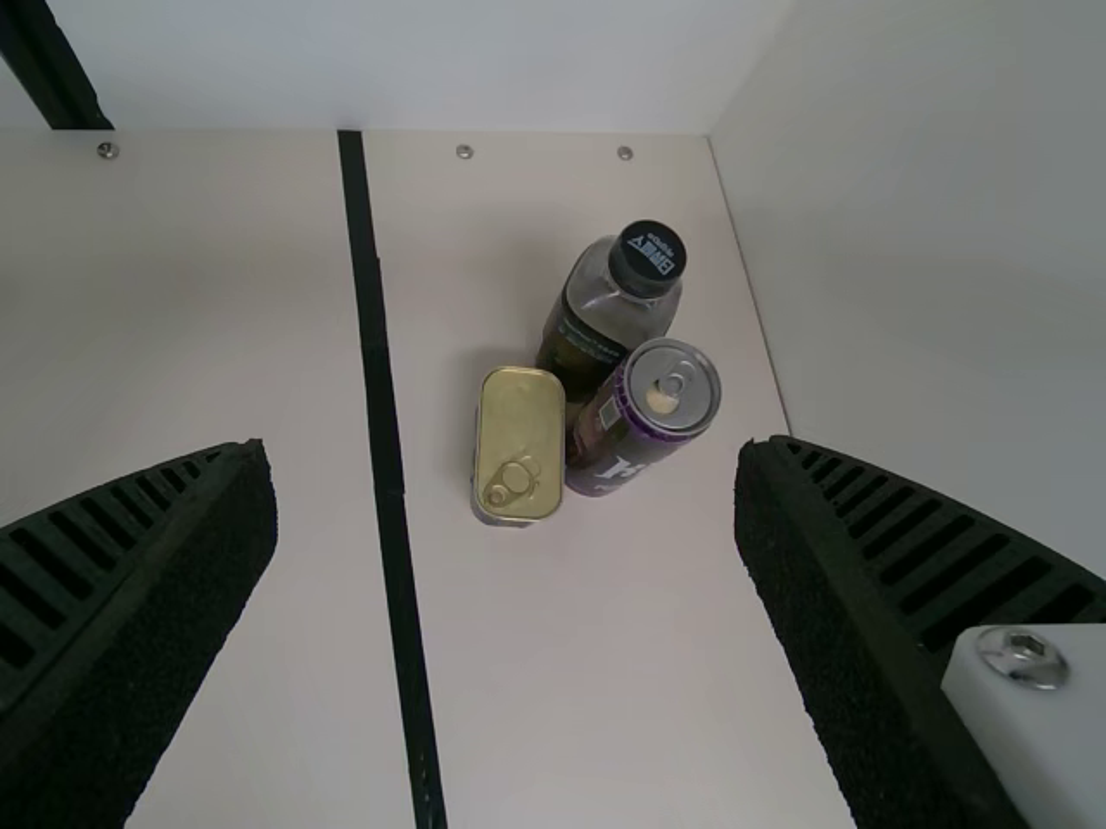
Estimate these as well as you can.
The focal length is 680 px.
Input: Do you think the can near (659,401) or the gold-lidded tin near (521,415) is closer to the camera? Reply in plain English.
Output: Of the two, the can near (659,401) and the gold-lidded tin near (521,415), the one nearest the camera is the can.
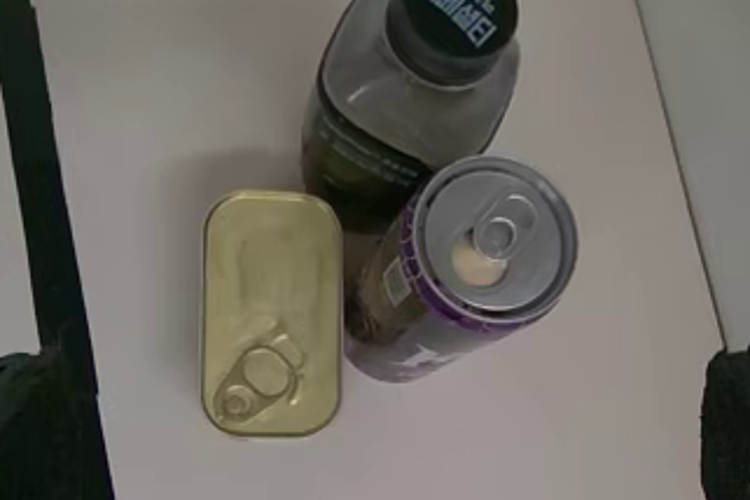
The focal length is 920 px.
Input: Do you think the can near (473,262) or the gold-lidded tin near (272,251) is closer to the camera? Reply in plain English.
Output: Of the two, the can near (473,262) and the gold-lidded tin near (272,251), the one nearest the camera is the can.
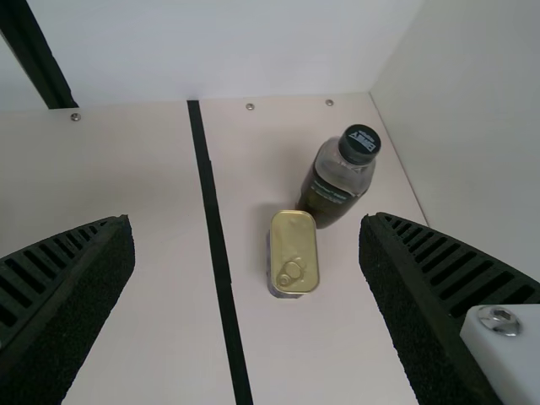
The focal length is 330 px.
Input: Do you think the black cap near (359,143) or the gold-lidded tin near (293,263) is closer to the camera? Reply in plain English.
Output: Of the two, the black cap near (359,143) and the gold-lidded tin near (293,263), the one nearest the camera is the black cap.
